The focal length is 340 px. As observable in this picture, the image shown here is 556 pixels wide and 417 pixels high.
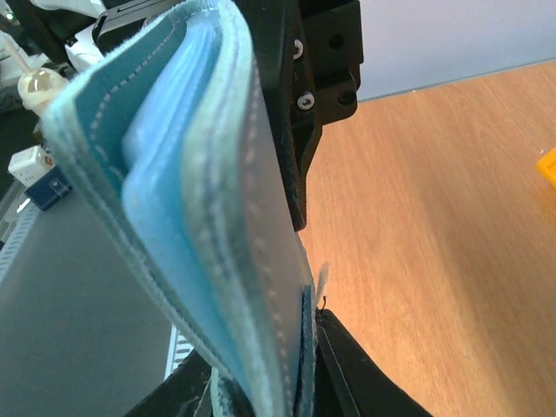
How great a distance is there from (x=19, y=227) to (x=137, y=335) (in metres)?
0.393

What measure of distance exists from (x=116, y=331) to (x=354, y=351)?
470 millimetres

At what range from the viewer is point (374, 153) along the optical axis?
1.796ft

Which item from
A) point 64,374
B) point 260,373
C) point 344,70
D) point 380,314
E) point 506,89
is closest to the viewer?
point 260,373

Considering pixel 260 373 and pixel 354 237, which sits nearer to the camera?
pixel 260 373

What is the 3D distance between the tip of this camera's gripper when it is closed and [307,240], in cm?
38.1

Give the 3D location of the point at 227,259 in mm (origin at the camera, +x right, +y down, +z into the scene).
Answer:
(-7, 7, 48)

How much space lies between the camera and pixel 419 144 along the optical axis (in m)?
0.535

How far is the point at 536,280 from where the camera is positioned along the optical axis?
36.8cm

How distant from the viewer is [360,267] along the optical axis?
0.430m

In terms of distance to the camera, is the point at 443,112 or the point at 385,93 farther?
the point at 385,93

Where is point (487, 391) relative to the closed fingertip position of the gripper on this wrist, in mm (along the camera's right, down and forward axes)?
(199, 141, 223)

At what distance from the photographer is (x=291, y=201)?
84 millimetres

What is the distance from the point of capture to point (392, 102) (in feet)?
2.020

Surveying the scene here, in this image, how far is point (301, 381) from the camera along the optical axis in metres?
0.068

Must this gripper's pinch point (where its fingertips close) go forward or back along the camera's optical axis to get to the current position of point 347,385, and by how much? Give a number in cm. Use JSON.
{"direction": "back", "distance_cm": 3.9}

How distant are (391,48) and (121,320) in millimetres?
645

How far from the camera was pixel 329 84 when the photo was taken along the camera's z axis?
0.144 m

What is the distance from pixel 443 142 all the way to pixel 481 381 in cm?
33.9

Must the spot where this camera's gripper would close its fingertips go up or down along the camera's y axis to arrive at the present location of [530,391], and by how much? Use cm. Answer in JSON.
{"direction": "down", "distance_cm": 13.6}

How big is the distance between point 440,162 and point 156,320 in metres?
0.459

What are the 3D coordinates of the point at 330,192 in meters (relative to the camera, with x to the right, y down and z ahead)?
(0.083, -0.020, 0.519)

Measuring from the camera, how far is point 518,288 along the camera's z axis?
0.368 meters

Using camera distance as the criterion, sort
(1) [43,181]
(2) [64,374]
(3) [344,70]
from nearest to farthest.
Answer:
1. (3) [344,70]
2. (2) [64,374]
3. (1) [43,181]

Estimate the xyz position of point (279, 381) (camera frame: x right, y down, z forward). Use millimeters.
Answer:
(1, 31, 60)

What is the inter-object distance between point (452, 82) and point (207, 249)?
70.3 cm

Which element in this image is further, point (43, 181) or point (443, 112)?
point (43, 181)
